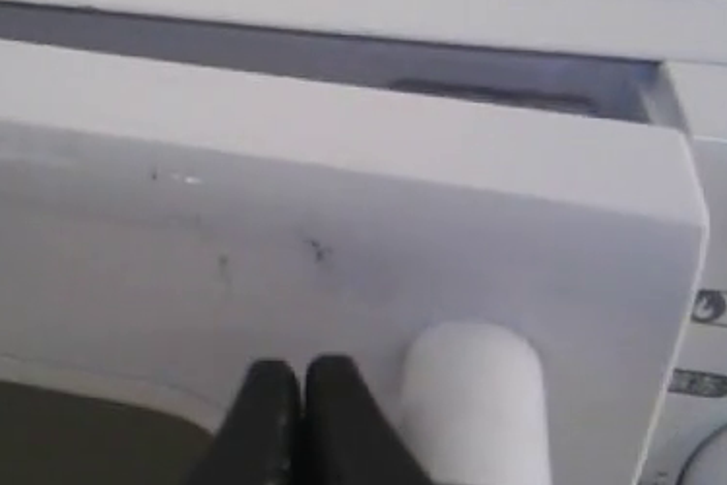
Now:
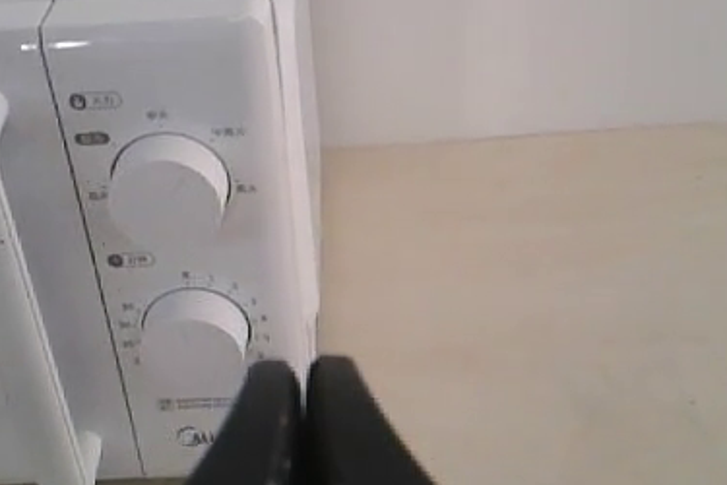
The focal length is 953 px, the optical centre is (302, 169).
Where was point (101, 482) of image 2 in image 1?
out of view
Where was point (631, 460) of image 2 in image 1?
out of view
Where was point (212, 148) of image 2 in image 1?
out of view
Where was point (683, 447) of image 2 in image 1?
out of view
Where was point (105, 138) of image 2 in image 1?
[723, 388]
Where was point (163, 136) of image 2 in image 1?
out of view
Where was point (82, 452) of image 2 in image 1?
out of view
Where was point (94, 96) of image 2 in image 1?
out of view
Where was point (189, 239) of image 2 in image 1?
out of view
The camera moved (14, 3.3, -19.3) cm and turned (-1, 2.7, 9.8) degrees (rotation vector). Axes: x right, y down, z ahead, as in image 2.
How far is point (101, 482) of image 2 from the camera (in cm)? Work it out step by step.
Same point in image 1: out of view, so can't triangulate
Estimated depth: about 49.0 cm
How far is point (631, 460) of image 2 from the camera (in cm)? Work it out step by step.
Same point in image 1: out of view, so can't triangulate
Estimated depth: about 47.4 cm
